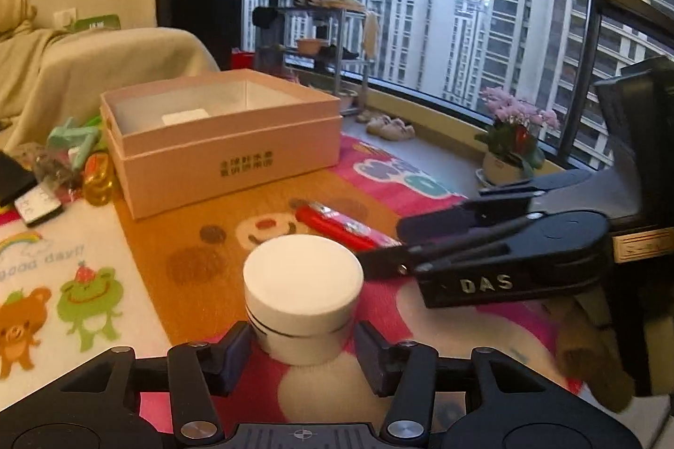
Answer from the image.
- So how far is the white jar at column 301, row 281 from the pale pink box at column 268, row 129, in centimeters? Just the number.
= 17.3
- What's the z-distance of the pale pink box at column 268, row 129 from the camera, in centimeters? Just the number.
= 27.7
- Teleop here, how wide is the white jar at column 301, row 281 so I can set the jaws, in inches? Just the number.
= 1.8
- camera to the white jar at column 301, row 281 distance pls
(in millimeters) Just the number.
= 145
